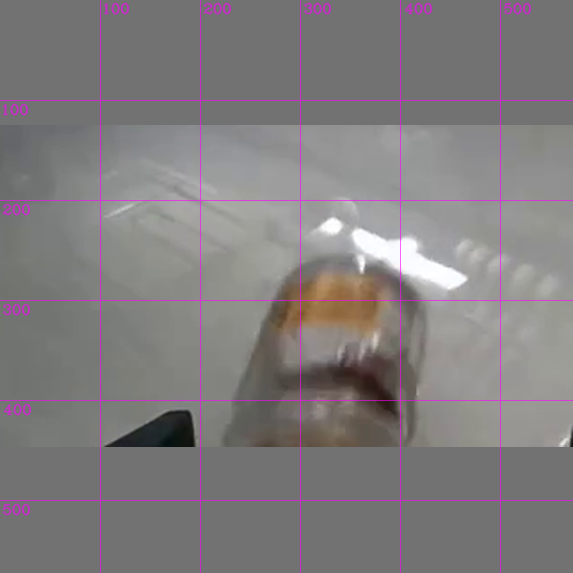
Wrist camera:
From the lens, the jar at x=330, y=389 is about 11.5 centimeters away.
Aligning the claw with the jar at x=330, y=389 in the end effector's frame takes 1.3 centimeters left and 0.7 centimeters up.
